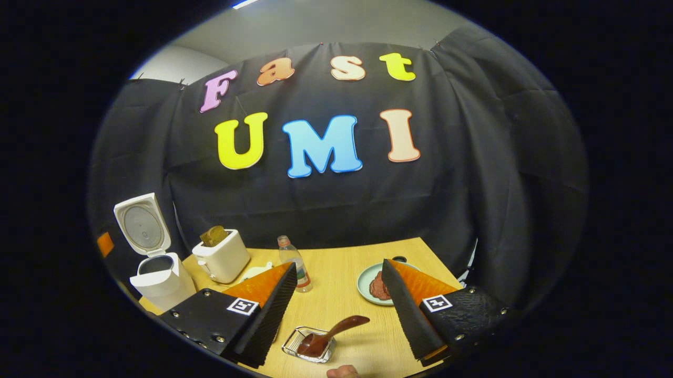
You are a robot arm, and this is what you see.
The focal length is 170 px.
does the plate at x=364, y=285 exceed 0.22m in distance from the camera Yes.
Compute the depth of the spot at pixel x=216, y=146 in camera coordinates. Roughly 70.8cm.
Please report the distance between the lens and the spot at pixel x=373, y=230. Roughly 76.4cm.
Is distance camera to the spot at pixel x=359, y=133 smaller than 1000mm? Yes.
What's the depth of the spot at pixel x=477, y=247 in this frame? Roughly 57.6cm.
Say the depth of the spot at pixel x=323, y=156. Roughly 72.7cm.
